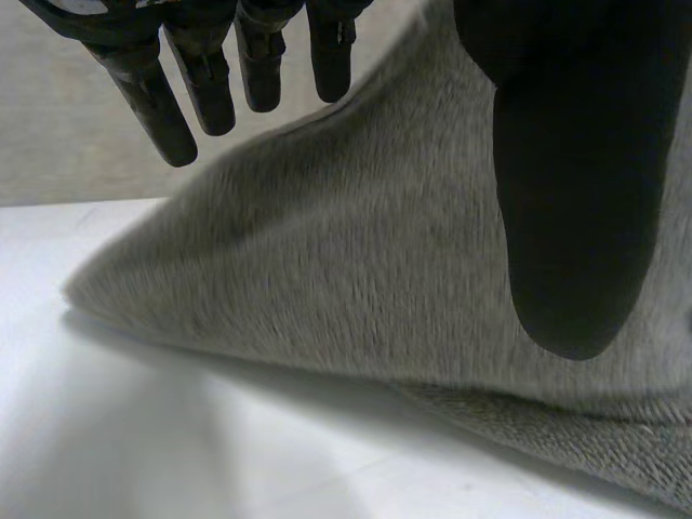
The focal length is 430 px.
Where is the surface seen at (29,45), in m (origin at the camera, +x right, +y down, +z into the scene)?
(-0.372, -0.255, 0.493)

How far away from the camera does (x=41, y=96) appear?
1.688ft

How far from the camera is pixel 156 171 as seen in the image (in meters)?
0.603

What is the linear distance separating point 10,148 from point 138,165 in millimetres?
143

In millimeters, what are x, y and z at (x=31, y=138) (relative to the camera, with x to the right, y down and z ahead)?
(-393, -155, 525)

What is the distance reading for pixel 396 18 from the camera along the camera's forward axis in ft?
2.240

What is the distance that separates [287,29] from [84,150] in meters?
0.328

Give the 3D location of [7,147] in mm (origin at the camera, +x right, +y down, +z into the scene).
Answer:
(-417, -142, 516)

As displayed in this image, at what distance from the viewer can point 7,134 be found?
0.512 m

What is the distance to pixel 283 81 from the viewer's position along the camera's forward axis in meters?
0.640

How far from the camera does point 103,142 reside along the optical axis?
561mm

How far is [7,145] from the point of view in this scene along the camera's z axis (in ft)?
1.692

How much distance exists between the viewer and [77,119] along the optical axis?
53.8cm

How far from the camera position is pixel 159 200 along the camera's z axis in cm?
60.8

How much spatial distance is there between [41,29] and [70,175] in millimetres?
170
